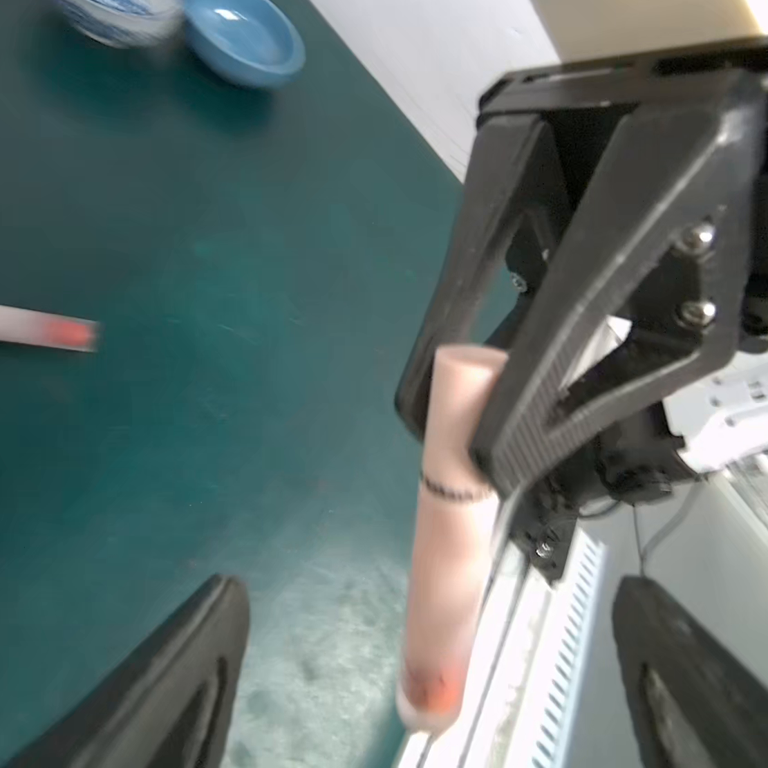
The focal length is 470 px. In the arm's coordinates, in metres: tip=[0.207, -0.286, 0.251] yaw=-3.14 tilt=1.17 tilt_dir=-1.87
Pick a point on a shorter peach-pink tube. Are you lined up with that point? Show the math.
Shorter peach-pink tube: at (460, 501)
Spot straight below the gripper: (181, 654)
Error right in the picture ≈ 0.002 m
Error up in the picture ≈ 0.018 m
Picture right, in the arm's axes = (cos(yaw), sin(yaw)) = (cos(-3.14), sin(-3.14)) = (-1.000, -0.002)
Picture up, in the arm's axes = (-sin(yaw), cos(yaw)) = (0.002, -1.000)
Move = error right * picture right + error up * picture up = 0.002 * (-1.000, -0.002) + 0.018 * (0.002, -1.000) = (-0.002, -0.018) m
New position = tip + move = (0.207, -0.286) + (-0.002, -0.018) = (0.205, -0.304) m
Length of the move = sqrt((-0.002)^2 + (-0.018)^2) = 0.018 m
Lined up (within 0.02 m)? 0.018 < 0.02, so yes
